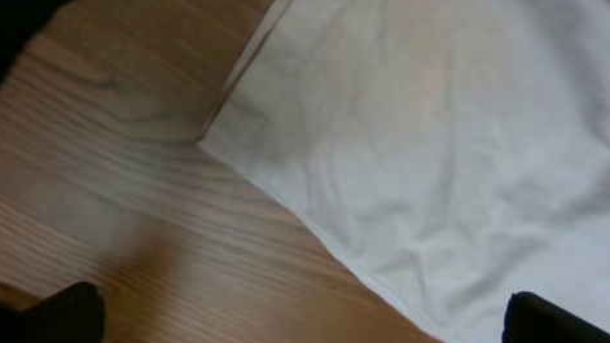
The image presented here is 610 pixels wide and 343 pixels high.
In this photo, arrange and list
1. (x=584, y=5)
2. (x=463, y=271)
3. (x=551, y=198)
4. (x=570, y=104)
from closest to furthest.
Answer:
(x=584, y=5)
(x=570, y=104)
(x=551, y=198)
(x=463, y=271)

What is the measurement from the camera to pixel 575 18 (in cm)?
25.8

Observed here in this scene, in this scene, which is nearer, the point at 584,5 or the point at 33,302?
the point at 584,5

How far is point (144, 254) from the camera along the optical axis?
309 millimetres

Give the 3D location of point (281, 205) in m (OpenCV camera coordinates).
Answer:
(-0.016, 0.024, 0.299)

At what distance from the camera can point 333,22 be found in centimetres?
25.1

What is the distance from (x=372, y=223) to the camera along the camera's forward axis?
0.309 meters

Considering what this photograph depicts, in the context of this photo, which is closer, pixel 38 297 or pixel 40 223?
pixel 40 223

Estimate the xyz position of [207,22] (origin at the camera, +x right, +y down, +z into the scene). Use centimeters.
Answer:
(-5.8, -8.9, 24.8)

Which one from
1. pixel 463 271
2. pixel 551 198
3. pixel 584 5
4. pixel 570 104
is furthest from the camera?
pixel 463 271

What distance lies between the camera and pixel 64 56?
0.822 ft

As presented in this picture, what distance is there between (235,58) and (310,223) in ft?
0.414

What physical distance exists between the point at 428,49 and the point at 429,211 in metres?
0.116

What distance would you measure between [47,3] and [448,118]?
0.829ft

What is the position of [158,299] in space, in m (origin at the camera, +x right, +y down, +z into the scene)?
(-0.112, 0.098, 0.325)

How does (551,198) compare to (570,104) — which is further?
(551,198)

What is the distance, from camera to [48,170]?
27.9 cm

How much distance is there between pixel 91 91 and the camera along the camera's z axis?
0.853ft

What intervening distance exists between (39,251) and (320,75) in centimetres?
23.6

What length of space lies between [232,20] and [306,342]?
257mm

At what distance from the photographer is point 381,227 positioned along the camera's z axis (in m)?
0.311

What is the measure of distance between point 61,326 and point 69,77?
0.718ft

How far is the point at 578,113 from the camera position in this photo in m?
0.283
